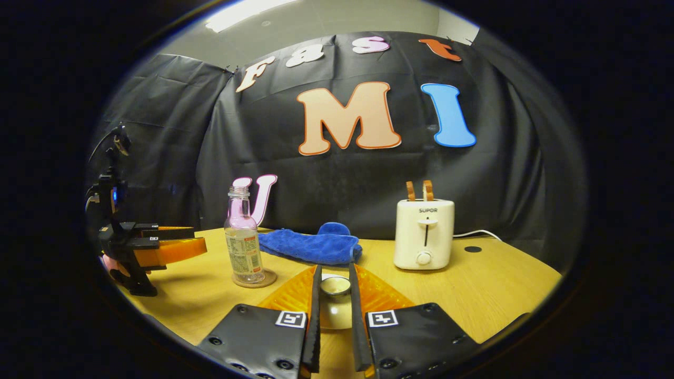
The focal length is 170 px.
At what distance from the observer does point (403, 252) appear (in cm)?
33.6

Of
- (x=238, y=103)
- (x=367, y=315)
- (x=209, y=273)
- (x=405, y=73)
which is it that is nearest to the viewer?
(x=367, y=315)

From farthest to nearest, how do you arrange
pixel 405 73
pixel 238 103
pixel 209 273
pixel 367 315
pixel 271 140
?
pixel 238 103 > pixel 271 140 > pixel 405 73 > pixel 209 273 > pixel 367 315

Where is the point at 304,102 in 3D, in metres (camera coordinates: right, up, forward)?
(-0.142, 0.441, 0.609)

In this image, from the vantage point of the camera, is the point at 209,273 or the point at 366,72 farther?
the point at 366,72

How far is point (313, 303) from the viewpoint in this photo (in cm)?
7.6

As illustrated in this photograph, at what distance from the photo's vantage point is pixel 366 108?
0.555 metres

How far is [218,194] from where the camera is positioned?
0.808 meters

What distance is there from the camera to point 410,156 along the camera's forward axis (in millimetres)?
551

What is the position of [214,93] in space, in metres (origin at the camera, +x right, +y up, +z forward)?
(-0.938, 0.869, 0.799)

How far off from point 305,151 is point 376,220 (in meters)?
0.405

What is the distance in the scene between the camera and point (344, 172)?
630mm

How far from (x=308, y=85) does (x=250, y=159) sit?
0.522m

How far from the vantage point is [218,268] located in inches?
11.25

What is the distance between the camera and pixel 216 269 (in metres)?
0.279

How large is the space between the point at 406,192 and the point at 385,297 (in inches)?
21.65

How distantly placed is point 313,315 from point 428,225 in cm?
30.7

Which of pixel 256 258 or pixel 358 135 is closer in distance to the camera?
pixel 256 258

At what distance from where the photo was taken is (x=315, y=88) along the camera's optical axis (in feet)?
2.004

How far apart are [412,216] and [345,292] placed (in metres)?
0.276

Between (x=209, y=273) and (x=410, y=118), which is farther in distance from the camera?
(x=410, y=118)

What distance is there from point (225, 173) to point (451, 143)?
112.2 centimetres

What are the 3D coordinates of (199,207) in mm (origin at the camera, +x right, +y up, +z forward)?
(-880, -97, 811)
